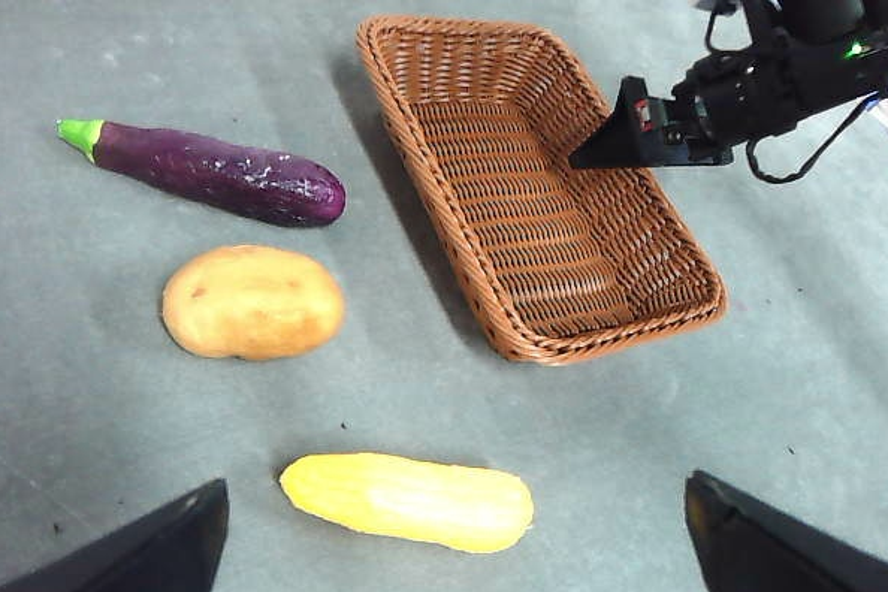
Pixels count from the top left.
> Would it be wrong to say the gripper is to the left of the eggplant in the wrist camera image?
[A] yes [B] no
A
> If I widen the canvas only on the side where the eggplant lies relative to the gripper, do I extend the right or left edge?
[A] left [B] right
A
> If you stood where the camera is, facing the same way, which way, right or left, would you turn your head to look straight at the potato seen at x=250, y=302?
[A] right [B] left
B
